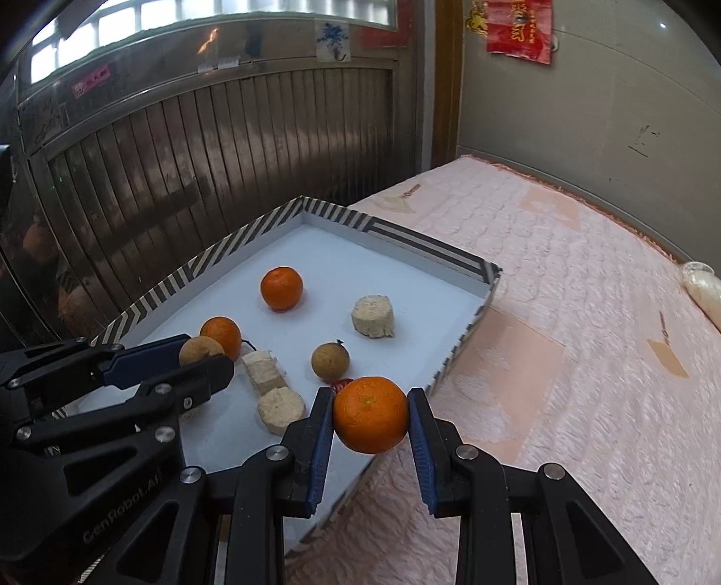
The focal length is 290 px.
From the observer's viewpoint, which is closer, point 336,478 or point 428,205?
point 336,478

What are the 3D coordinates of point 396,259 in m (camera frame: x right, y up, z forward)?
(0.033, 0.030, 0.267)

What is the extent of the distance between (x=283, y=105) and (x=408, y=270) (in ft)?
1.055

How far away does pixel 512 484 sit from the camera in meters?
0.060

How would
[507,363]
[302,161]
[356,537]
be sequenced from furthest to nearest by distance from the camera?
[302,161] > [507,363] > [356,537]

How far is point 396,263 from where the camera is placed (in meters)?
0.265

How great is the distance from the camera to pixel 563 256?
28.5 cm

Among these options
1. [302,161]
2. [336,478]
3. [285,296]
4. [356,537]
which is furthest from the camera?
[302,161]

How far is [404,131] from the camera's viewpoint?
1.931 ft

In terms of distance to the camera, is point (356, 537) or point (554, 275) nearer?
point (356, 537)

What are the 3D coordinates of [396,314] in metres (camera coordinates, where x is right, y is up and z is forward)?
(0.027, -0.017, 0.218)

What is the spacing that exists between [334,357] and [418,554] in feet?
0.401

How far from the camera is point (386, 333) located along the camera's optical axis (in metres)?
0.199

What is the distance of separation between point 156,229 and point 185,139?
0.393 ft

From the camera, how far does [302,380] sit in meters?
0.179

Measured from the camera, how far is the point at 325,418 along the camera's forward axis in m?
0.095

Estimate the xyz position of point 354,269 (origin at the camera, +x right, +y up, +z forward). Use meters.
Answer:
(-0.005, 0.020, 0.260)

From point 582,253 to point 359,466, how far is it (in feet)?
1.166

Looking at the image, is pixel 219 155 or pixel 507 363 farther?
pixel 219 155

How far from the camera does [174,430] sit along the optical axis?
69 mm

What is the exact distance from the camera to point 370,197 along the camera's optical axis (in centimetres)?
37.4

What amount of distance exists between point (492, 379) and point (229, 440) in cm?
17.3

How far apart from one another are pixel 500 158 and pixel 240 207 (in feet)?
2.049
